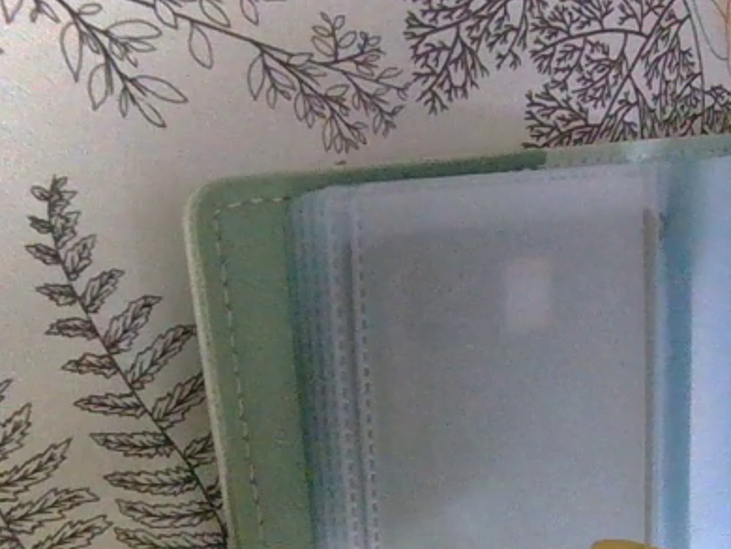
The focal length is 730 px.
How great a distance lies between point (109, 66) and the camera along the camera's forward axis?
3.65 inches

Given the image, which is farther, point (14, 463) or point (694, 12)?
point (694, 12)

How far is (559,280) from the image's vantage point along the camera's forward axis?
109 mm

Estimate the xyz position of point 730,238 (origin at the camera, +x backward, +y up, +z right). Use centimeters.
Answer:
(-12.5, 0.6, 6.4)

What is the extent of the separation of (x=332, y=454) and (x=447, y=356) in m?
0.021

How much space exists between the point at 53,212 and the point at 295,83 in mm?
36

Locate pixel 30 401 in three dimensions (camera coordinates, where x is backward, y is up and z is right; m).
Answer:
(-0.092, -0.016, -0.042)

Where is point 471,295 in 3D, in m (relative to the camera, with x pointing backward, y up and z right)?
(-0.102, -0.003, 0.015)

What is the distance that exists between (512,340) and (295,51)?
51 mm

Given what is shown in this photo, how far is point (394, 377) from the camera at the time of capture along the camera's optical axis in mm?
99

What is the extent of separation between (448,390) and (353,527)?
23mm

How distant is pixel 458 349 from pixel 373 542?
0.097 feet

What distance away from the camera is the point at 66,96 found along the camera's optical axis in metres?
0.091

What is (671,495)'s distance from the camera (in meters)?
0.129

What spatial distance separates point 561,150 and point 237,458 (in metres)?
0.072

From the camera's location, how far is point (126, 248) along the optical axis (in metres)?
0.095

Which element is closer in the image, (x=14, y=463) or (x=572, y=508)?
(x=14, y=463)

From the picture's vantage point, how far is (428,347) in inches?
3.95

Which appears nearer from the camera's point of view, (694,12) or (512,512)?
(512,512)

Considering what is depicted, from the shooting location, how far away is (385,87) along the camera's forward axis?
10.8 cm

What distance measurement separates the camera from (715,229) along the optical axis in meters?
0.124
